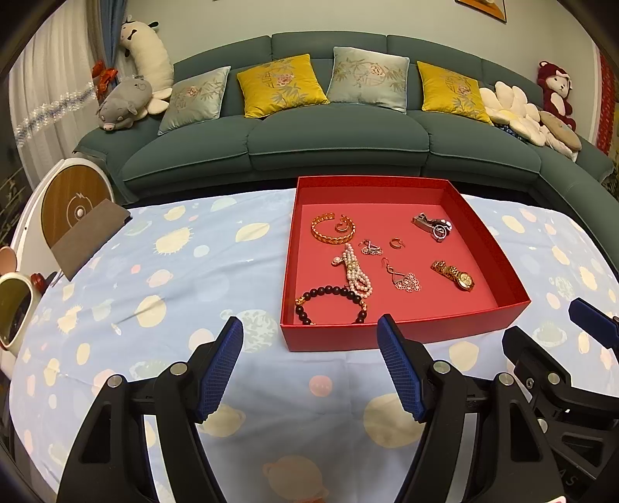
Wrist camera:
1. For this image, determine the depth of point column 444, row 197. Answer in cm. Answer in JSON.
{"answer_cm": 33.6}
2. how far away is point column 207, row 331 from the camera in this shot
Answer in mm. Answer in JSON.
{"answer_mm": 223}
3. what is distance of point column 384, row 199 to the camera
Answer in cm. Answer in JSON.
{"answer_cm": 35.3}
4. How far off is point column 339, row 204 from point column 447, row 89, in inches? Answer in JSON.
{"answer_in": 46.5}
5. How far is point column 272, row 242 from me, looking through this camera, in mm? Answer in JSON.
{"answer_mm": 309}
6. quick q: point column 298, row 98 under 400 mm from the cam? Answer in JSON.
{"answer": false}
